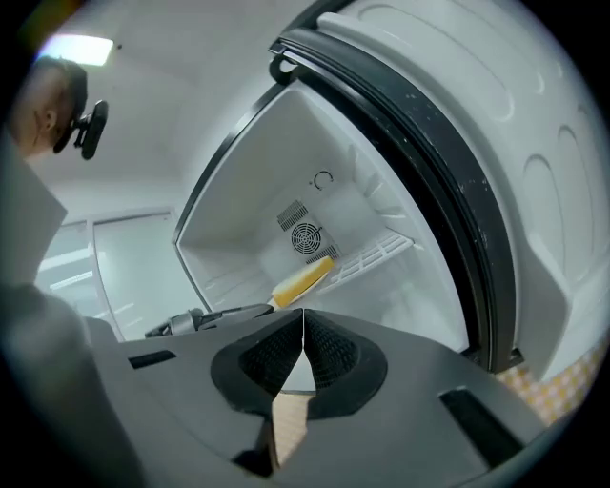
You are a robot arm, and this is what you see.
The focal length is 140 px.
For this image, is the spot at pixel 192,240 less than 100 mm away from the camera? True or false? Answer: False.
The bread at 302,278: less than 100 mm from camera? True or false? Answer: False.
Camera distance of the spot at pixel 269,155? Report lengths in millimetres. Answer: Estimated at 213 mm.
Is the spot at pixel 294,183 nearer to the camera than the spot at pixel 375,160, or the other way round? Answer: The closer one is the spot at pixel 375,160.
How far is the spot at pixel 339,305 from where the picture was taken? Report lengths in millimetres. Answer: Close to 379 mm.
